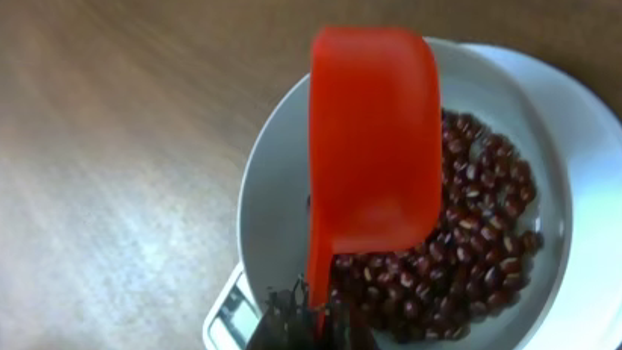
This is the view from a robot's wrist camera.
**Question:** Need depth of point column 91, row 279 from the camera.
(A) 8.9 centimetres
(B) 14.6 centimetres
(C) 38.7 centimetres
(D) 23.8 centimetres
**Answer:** (C) 38.7 centimetres

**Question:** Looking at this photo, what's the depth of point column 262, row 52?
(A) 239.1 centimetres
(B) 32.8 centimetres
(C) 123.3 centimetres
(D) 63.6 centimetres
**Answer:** (B) 32.8 centimetres

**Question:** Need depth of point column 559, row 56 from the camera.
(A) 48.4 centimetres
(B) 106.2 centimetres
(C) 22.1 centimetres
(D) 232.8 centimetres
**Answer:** (C) 22.1 centimetres

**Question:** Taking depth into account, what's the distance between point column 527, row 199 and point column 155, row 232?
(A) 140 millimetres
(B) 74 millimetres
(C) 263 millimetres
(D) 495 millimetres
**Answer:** (C) 263 millimetres

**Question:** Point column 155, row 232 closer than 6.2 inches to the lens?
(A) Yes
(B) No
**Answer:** (B) No

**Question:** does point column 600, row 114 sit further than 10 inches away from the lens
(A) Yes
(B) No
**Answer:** (B) No

